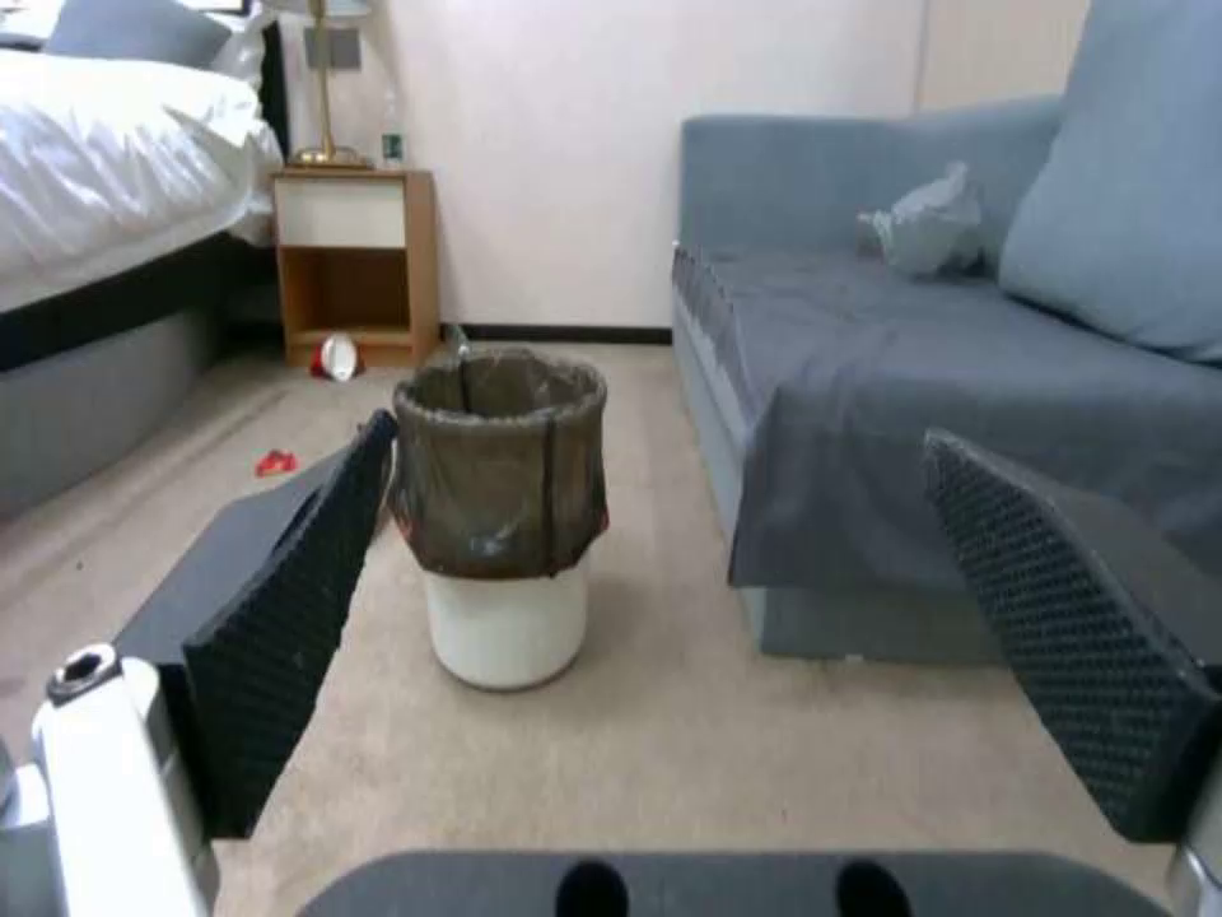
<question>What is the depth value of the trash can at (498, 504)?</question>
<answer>63.8 centimetres</answer>
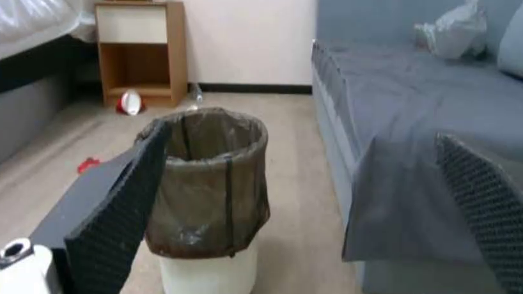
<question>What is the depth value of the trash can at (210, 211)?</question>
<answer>51.0 centimetres</answer>
